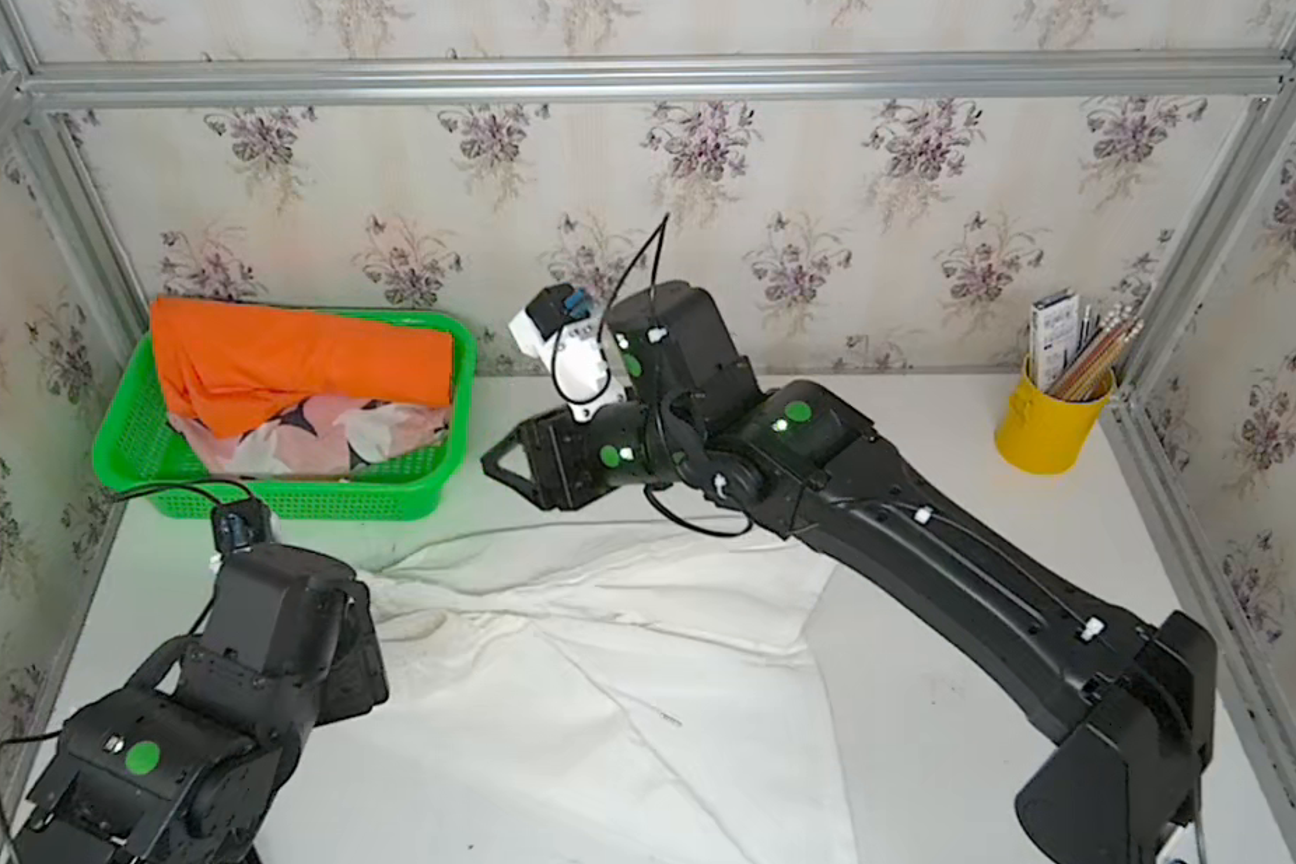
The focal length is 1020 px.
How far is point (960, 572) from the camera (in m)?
0.525
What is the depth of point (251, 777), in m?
0.485
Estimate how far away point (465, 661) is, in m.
0.962
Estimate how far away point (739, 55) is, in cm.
99.0
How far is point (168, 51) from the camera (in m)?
0.972
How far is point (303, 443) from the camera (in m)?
1.110
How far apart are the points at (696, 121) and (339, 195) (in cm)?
38.6
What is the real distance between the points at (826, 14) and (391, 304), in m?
0.567
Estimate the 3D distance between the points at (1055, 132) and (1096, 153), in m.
0.058
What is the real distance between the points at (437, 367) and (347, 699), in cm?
52.4
